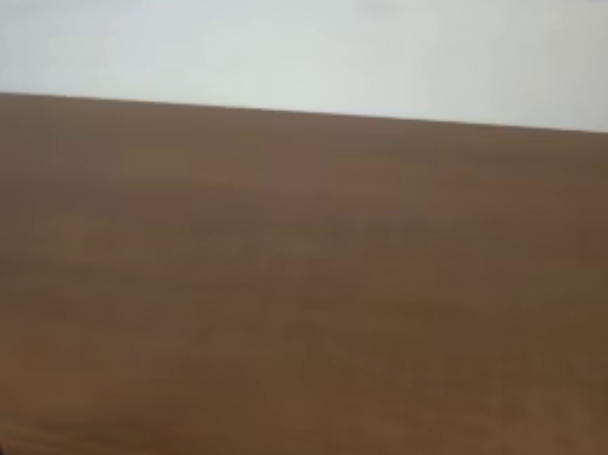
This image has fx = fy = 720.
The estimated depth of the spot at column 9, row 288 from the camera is 17 inches.
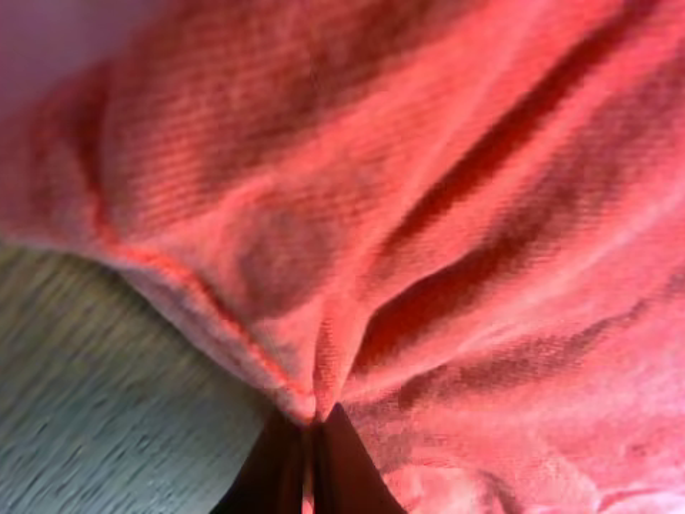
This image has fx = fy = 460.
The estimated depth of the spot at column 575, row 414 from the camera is 4 inches.
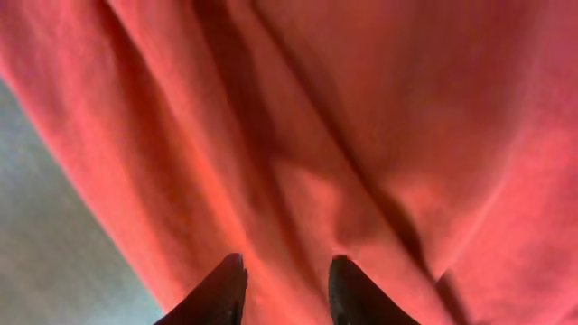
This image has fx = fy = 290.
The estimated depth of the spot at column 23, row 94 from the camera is 5 inches.
